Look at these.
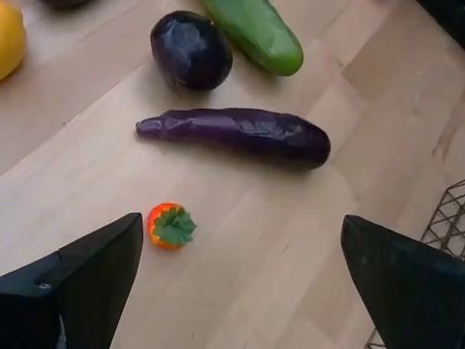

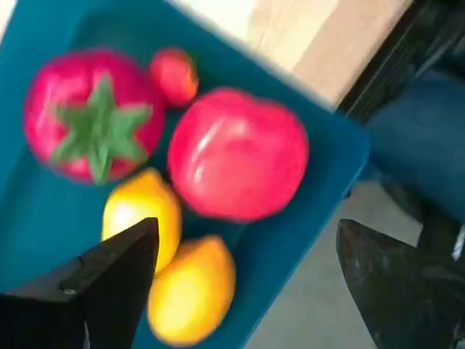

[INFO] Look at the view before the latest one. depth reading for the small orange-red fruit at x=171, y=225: 0.22 meters
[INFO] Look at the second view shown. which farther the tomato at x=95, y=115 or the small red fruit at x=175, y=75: The small red fruit
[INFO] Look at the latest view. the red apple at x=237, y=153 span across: 0.08 meters
